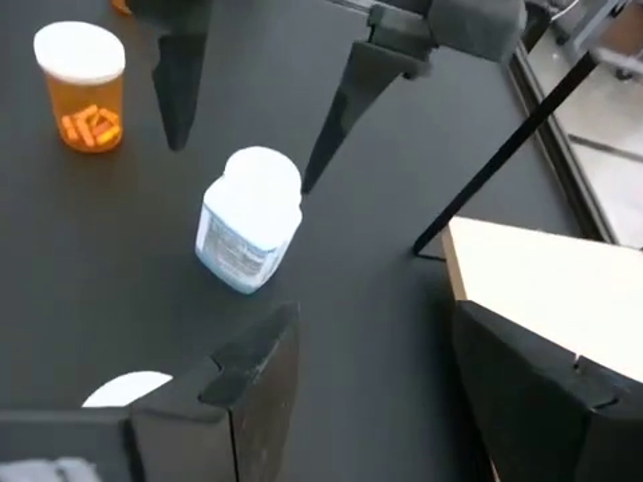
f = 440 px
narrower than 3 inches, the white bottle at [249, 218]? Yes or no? yes
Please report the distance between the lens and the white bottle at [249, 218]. ~0.223 meters
